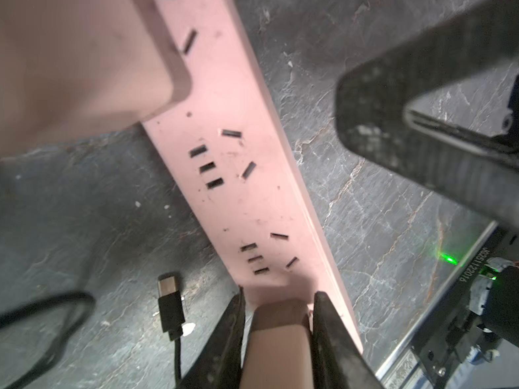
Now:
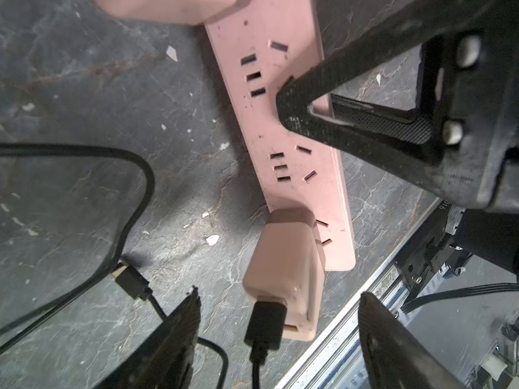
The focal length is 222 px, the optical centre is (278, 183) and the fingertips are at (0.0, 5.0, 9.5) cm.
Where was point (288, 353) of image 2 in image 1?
out of view
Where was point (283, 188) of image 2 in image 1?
[263, 281]
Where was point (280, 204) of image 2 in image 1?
[263, 300]
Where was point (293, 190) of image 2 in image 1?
[275, 281]
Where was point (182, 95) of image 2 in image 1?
[160, 170]
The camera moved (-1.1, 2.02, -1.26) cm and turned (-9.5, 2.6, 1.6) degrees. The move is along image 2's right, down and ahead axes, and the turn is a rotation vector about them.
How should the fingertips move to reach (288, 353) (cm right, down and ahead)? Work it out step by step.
In image 1: out of view, so can't triangulate
Estimated depth ≈ 20.2 cm
Right of the camera ≈ 0.9 cm
Down from the camera ≈ 14.5 cm
Offset = (right, down, depth) - fingertips = (0.9, 14.5, 20.2) - (0.0, 5.0, 9.5) = (0.9, 9.5, 10.7) cm
Between the fingers? no
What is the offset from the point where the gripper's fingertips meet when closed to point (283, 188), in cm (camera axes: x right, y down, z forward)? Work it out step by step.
In image 1: (263, 281)
Lens distortion: small, but non-square pixels can throw off triangulation
Estimated depth ≈ 11.9 cm
Right of the camera = (x - centre x) · depth / focal length = (283 - 278) · 11.9 / 222 = 0.3 cm
Down from the camera = (y - centre y) · depth / focal length = (188 - 183) · 11.9 / 222 = 0.3 cm
Offset = (right, down, depth) - fingertips = (0.3, 0.3, 11.9) - (0.0, 5.0, 9.5) = (0.3, -4.7, 2.4) cm
Between the fingers? no
